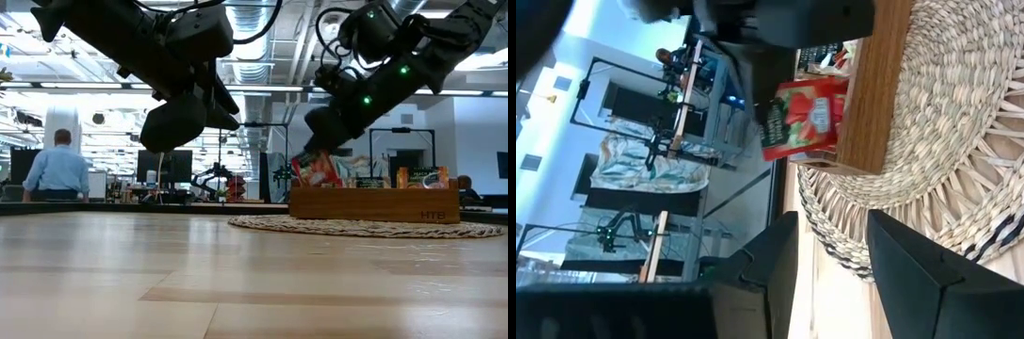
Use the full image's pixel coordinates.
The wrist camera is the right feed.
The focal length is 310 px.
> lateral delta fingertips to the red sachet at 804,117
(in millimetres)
12 mm to the left.
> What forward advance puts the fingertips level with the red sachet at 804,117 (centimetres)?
About 17.7 cm.
